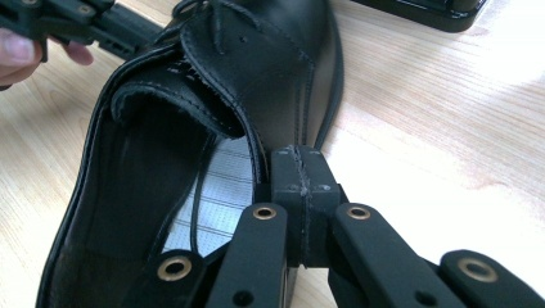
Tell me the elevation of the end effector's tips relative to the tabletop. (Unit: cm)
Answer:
approximately 6.5 centimetres
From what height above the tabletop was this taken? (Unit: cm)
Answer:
approximately 17.1 centimetres
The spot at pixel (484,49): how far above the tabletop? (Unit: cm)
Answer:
approximately 0.0 centimetres
